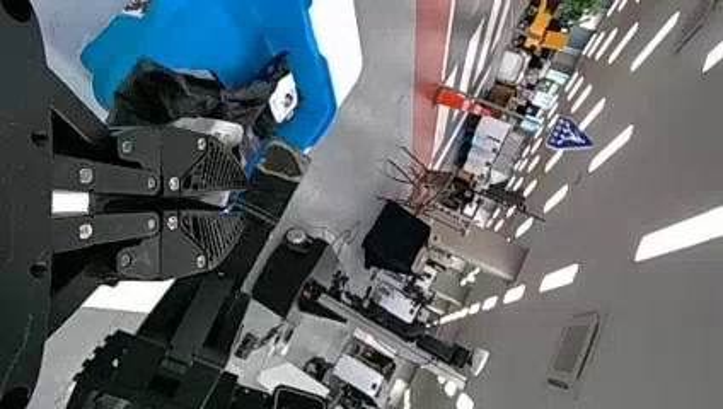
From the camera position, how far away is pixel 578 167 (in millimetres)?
6485

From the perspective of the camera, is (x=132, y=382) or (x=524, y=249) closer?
(x=132, y=382)

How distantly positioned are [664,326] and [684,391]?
543 millimetres

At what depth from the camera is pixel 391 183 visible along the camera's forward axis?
4.893 m

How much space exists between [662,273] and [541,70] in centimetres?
747.0

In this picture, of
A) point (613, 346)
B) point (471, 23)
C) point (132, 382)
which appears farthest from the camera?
point (471, 23)

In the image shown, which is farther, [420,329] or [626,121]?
[626,121]

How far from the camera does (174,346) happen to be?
206mm

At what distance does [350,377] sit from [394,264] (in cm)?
264.2

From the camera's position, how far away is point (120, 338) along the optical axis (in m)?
0.244

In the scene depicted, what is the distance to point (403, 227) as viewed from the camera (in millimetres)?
4939

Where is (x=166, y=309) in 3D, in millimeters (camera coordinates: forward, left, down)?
(223, 119, 65)

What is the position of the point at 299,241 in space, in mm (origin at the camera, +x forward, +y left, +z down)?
(2465, 418, 254)

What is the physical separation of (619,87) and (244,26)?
7804mm

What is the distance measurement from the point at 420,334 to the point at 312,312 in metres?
0.765

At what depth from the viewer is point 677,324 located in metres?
2.607

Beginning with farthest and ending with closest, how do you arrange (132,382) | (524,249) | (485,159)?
(485,159), (524,249), (132,382)

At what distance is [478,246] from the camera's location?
25.406 ft

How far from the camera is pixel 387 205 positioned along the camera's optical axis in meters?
4.983

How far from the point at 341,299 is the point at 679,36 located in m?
5.973

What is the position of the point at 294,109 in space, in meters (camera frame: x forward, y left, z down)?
(0.529, 0.097, -0.134)

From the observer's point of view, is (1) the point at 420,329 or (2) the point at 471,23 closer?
(1) the point at 420,329

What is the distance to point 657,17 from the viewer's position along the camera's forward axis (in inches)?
250.25
